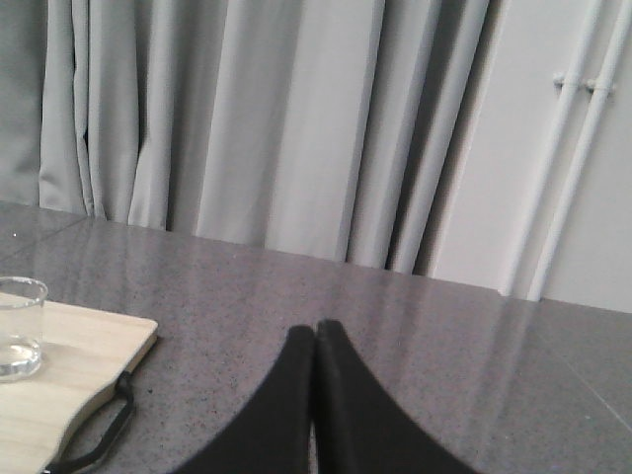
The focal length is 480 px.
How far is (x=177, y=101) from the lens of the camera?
0.738 metres

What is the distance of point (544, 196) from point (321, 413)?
29.32 inches

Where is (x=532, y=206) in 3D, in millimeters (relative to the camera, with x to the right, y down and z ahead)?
(327, -30, 748)

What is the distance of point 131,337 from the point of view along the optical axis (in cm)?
42.4

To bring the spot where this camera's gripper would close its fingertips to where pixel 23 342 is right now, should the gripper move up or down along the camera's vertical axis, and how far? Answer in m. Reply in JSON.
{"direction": "down", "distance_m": 0.052}

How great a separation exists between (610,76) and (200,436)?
2.292 feet

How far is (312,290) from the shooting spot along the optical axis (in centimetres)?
65.0

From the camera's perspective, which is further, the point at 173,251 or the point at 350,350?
the point at 173,251

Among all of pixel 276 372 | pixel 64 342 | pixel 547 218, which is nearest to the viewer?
pixel 276 372

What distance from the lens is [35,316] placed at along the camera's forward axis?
0.348 m

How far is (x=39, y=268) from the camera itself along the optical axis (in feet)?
1.852

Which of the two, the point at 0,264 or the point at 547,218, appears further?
the point at 547,218

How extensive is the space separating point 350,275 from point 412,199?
0.163 m

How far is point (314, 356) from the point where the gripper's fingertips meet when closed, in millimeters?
22

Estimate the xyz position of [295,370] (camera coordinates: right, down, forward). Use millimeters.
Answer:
(-4, 27, 90)

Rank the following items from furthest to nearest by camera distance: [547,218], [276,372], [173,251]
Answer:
[547,218], [173,251], [276,372]

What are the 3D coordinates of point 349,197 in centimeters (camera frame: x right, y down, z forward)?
(4.7, -4.7, 76.6)

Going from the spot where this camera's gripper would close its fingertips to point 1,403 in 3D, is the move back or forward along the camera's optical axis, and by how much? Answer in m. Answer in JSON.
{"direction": "forward", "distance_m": 0.200}

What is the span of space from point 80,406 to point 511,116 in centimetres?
66.7

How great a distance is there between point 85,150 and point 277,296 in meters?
0.391

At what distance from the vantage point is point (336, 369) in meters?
0.091

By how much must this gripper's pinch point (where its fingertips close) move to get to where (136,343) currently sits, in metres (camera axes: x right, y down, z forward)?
(-0.157, 0.068, 0.300)

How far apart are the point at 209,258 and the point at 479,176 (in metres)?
0.429

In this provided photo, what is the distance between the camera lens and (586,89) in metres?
0.705

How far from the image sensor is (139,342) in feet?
1.375

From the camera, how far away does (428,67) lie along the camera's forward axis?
744mm

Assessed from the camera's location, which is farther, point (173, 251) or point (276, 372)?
point (173, 251)
